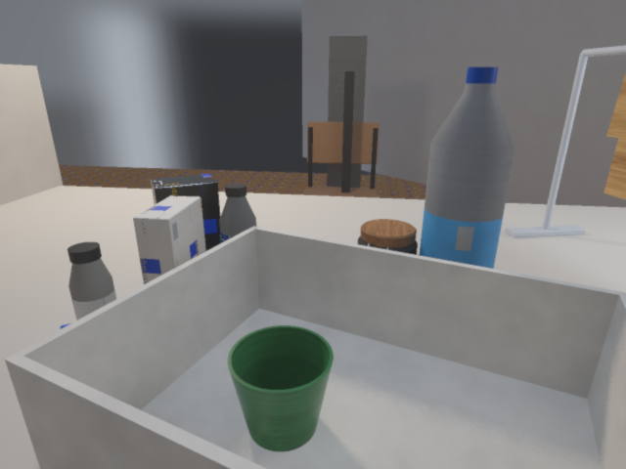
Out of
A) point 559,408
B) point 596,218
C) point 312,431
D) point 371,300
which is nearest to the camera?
point 312,431

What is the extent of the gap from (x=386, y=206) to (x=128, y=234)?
60.4 cm

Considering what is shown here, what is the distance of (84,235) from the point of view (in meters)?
0.822

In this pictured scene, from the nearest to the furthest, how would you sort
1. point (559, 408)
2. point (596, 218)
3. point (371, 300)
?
point (559, 408)
point (371, 300)
point (596, 218)

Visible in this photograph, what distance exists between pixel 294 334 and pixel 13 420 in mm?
273

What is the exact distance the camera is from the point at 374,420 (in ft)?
1.223

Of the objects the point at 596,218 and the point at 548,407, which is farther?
the point at 596,218

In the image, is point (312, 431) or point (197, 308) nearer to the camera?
point (312, 431)

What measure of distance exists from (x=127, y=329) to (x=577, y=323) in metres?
0.414

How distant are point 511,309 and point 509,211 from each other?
26.07 inches

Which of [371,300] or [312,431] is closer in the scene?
[312,431]

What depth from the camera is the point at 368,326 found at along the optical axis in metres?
0.487

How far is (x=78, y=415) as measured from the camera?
250mm

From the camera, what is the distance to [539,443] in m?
0.350

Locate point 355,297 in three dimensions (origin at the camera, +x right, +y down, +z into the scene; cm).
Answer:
(5.1, 7.5, 48.1)

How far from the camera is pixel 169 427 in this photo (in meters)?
0.219

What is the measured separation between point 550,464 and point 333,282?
26.7cm

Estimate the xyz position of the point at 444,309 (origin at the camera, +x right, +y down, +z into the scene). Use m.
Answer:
(0.142, 0.081, 0.436)

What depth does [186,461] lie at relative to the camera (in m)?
0.212

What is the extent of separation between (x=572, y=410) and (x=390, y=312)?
194 mm

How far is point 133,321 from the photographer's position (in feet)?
1.175

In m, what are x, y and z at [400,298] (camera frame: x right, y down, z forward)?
(0.099, 0.072, 0.455)

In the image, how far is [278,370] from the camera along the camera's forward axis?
1.278ft
